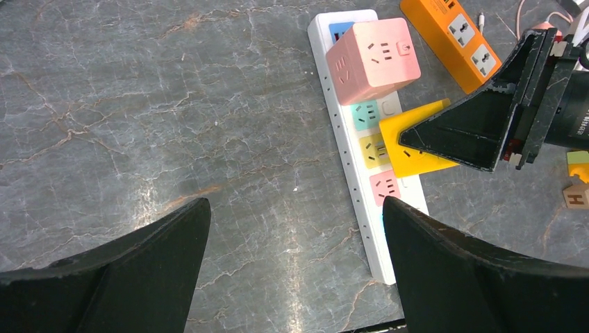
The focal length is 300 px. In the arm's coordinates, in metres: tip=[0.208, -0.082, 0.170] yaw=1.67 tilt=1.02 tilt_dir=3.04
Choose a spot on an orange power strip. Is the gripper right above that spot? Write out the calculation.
Orange power strip: at (438, 17)
Where the gripper would land: (245, 201)
Error right in the image ≈ 0.230 m
Error up in the image ≈ 0.224 m
Image right, in the arm's axes = (cos(yaw), sin(yaw)) = (cos(1.67), sin(1.67)) = (-0.099, 0.995)
Image up, in the arm's axes = (-sin(yaw), cos(yaw)) = (-0.995, -0.099)
Move = error right × image right + error up × image up = 0.230 × (-0.099, 0.995) + 0.224 × (-0.995, -0.099) = (-0.246, 0.207) m
Target = tip + move = (0.208, -0.082) + (-0.246, 0.207) = (-0.038, 0.125) m
Distance to move = √((-0.246)² + 0.207²) = 0.322 m
Lined up (within 0.02 m)? 0.322 ≥ 0.02, so no
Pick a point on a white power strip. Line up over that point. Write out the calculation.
White power strip: at (358, 173)
Where the gripper would land: (245, 201)
Error right in the image ≈ 0.114 m
Error up in the image ≈ 0.028 m
Image right, in the arm's axes = (cos(yaw), sin(yaw)) = (cos(1.67), sin(1.67)) = (-0.099, 0.995)
Image up, in the arm's axes = (-sin(yaw), cos(yaw)) = (-0.995, -0.099)
Move = error right × image right + error up × image up = 0.114 × (-0.099, 0.995) + 0.028 × (-0.995, -0.099) = (-0.039, 0.111) m
Target = tip + move = (0.208, -0.082) + (-0.039, 0.111) = (0.169, 0.029) m
Distance to move = √((-0.039)² + 0.111²) = 0.118 m
Lined up already (within 0.02 m)? 0.118 ≥ 0.02, so no
